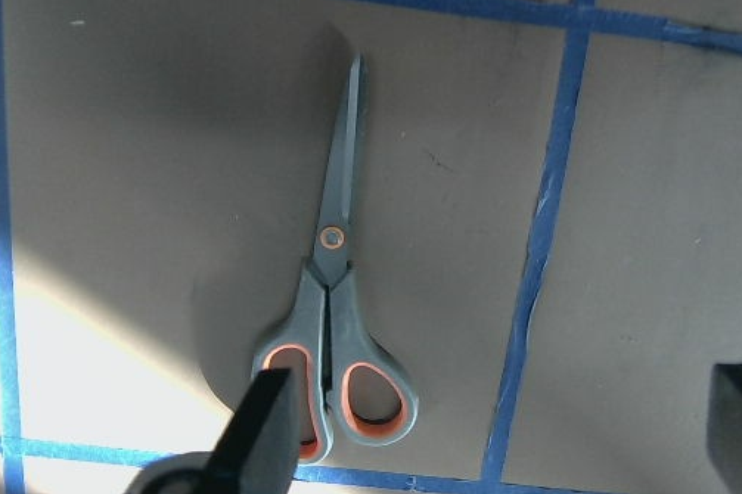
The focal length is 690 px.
**Estimate how much forward motion is left before the fingertips come level with the handle near (357, 356). I need it in centimetres.**
14.9 centimetres

**The handle near (357, 356), left or right of the fingertips, and how much? I need it in centimetres.**
5.9 centimetres left

